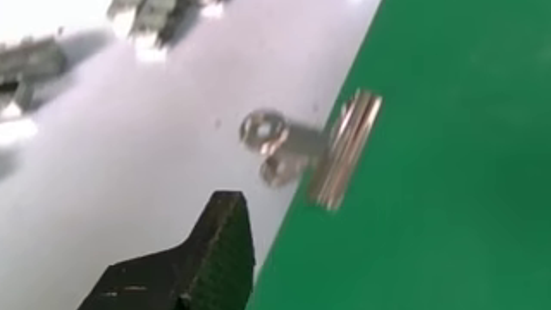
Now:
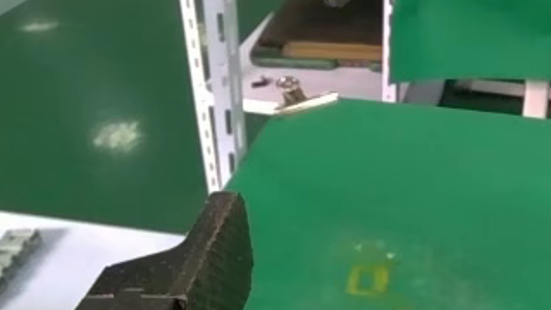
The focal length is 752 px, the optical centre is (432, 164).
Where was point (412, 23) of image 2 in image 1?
out of view
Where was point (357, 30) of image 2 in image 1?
out of view
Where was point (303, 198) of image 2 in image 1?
out of view
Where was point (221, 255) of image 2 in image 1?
on the gripper
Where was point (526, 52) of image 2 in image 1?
out of view
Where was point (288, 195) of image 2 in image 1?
out of view
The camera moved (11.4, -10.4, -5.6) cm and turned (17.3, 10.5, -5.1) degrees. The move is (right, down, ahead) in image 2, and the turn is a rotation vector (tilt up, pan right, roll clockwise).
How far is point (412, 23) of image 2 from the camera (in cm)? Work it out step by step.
Match in image 1: out of view, so can't triangulate
Depth by eye ≈ 142.0 cm
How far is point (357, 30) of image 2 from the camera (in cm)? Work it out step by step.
Match in image 1: out of view, so can't triangulate
Depth by eye ≈ 185.4 cm
